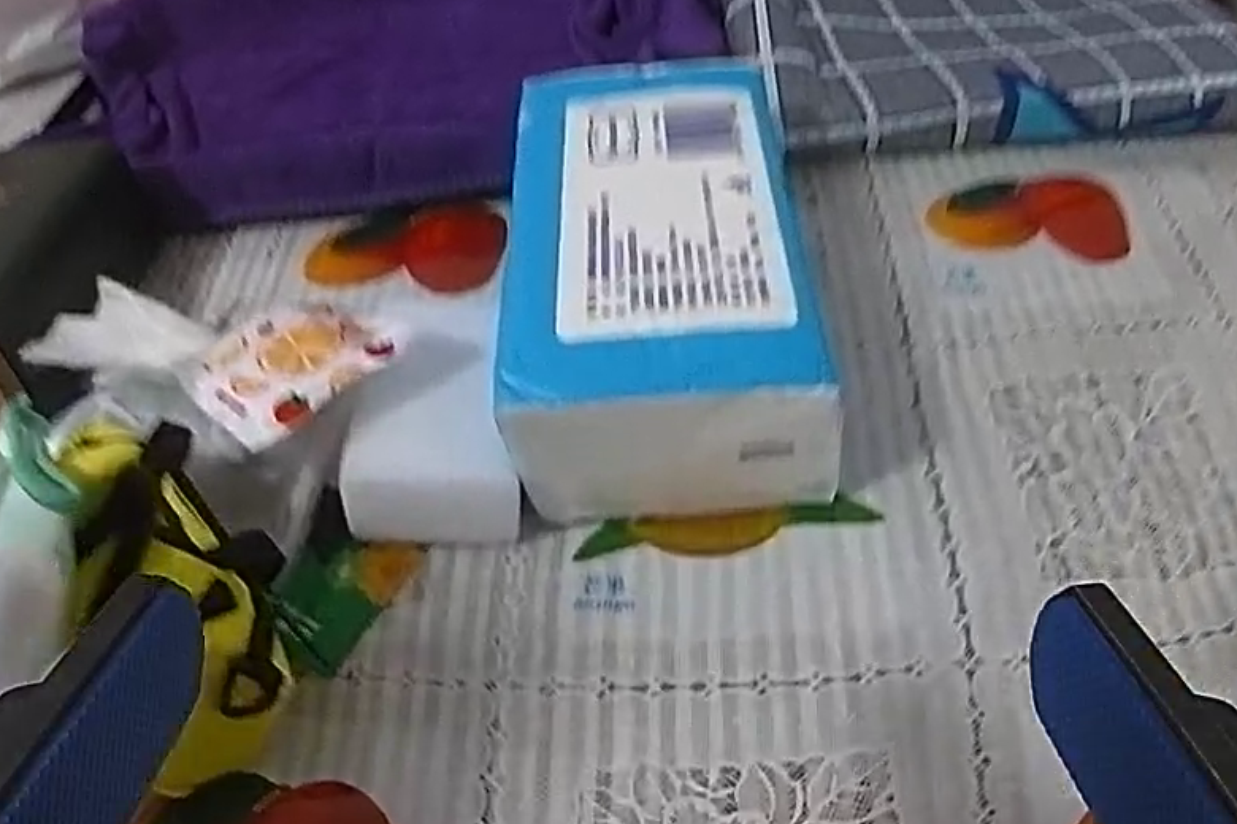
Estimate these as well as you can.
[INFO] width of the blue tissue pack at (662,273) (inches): 3
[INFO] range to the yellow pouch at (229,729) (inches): 9
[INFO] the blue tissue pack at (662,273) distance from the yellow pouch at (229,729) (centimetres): 17
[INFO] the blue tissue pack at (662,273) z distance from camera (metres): 0.27
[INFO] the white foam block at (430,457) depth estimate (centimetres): 26
